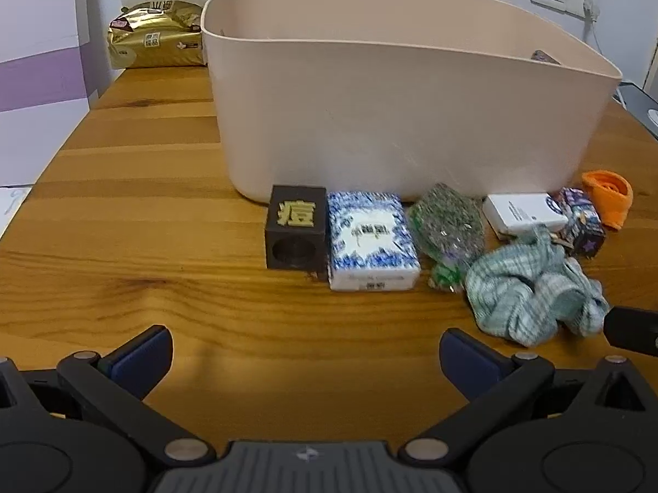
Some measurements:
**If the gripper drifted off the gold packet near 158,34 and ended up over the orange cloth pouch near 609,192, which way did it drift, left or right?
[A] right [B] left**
A

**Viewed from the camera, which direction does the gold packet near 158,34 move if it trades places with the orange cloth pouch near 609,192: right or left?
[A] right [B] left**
A

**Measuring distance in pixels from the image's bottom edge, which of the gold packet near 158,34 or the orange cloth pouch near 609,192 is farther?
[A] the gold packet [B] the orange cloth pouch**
A

